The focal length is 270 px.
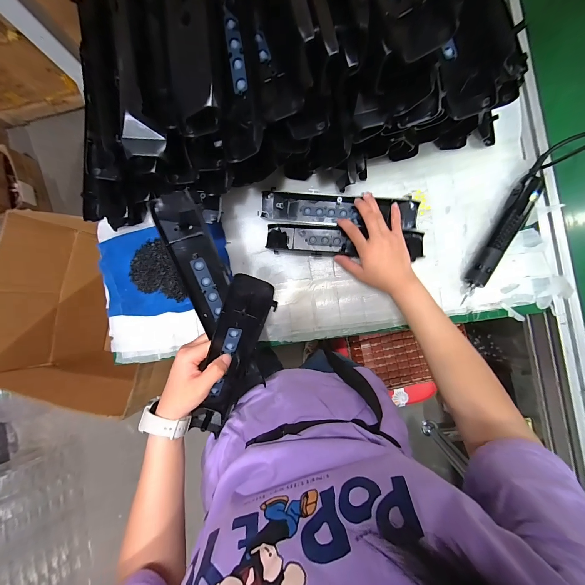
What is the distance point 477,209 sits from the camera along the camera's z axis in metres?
0.476

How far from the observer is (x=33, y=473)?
1.313m

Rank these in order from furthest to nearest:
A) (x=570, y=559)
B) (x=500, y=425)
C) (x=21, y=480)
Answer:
1. (x=21, y=480)
2. (x=500, y=425)
3. (x=570, y=559)

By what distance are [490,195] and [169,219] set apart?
521 mm

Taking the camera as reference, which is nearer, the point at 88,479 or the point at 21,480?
the point at 21,480

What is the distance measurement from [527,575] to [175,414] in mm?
324

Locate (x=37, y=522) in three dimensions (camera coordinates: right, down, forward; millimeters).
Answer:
(-1158, 1044, 1229)

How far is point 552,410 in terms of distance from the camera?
50.5 cm

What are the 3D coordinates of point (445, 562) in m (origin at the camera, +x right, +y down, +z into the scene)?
(0.089, 0.157, 0.158)

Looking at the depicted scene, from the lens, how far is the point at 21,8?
39.7 centimetres

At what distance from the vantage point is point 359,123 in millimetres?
356

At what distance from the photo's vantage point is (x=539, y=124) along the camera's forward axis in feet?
1.557

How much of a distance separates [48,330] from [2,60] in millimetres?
1117

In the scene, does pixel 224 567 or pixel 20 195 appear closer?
pixel 224 567

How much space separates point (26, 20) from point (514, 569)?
0.810m

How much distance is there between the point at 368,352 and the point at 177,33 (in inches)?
29.52

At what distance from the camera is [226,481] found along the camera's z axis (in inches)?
10.93

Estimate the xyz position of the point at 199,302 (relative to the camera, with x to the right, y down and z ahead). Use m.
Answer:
(-0.118, 0.013, 0.343)

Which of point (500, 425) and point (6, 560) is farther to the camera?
point (6, 560)

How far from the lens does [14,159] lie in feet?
4.150

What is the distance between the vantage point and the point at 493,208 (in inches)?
18.56

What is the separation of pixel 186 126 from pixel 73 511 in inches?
74.36

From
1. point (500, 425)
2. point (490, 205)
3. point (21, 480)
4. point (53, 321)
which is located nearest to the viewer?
point (500, 425)
